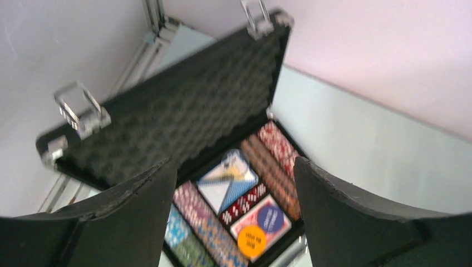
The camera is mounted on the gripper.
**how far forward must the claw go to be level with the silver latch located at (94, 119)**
The silver latch located at (94, 119) is 0.058 m ahead.

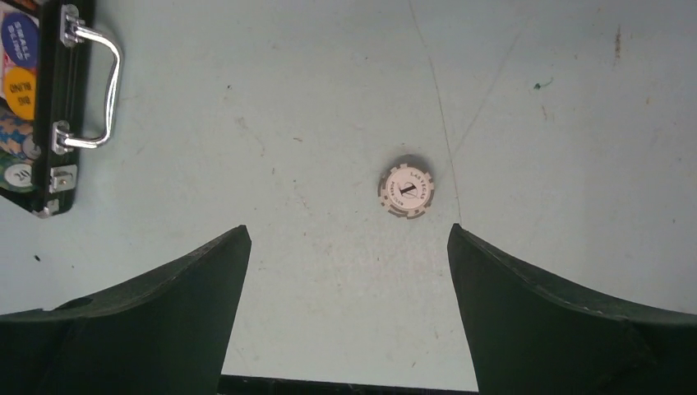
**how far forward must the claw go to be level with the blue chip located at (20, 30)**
The blue chip located at (20, 30) is 0.240 m ahead.

